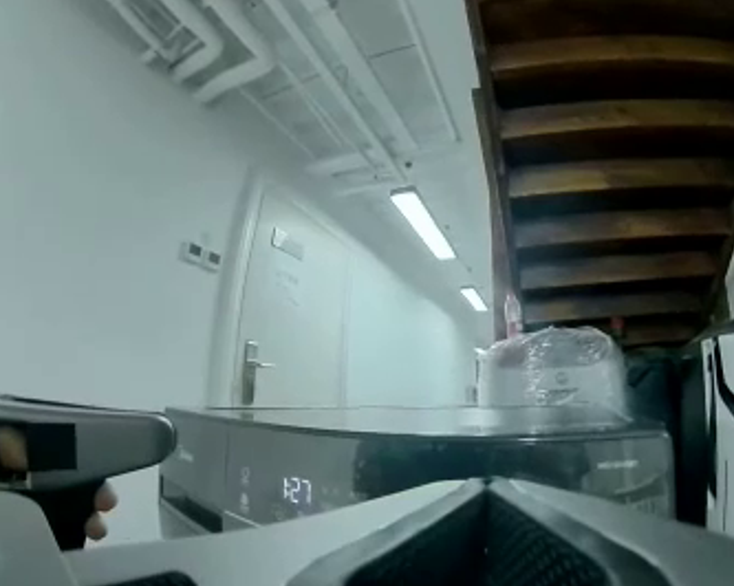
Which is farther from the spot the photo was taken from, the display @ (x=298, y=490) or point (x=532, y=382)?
Probably point (x=532, y=382).
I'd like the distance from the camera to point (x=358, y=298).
Roughly 9.2 feet from the viewpoint.
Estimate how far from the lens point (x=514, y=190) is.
I'd say 4.5 feet.
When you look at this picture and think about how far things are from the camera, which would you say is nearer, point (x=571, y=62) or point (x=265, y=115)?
Closer: point (x=571, y=62)
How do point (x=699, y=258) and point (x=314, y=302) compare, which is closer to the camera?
I'd say point (x=699, y=258).
